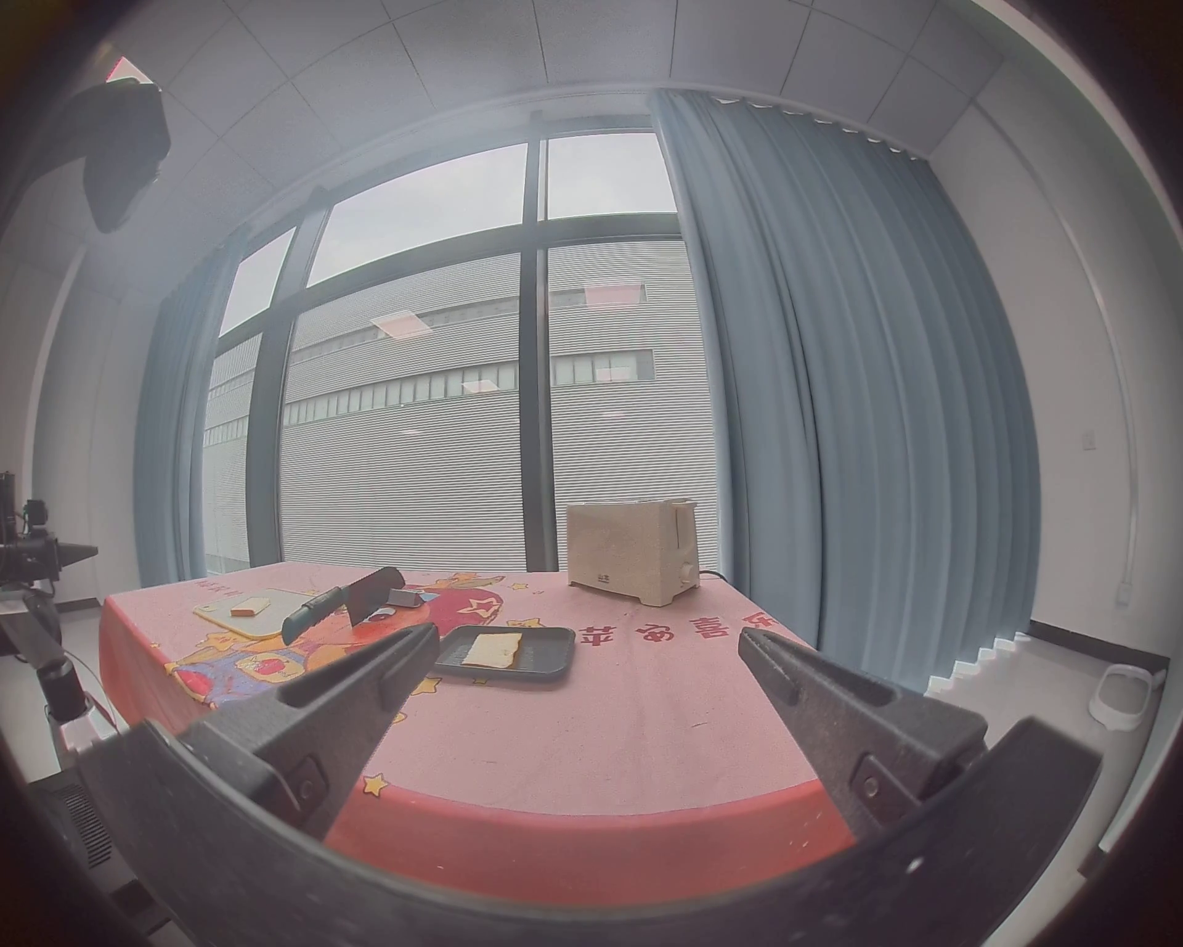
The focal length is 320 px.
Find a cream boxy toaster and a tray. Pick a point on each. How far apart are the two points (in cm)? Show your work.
Cream boxy toaster: at (638, 550), depth ≈ 49.2 cm
Tray: at (544, 652), depth ≈ 33.3 cm
Gap in the image plane ≈ 15.1 cm
Depth gap = 49.2 − 33.3 = 15.9 cm
Total distance = √(gap in the image plane² + depth gap²) = √(15.1² + 15.9²) = 21.9 cm
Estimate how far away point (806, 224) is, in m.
0.837
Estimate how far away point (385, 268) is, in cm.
118.3
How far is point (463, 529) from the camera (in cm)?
116.2
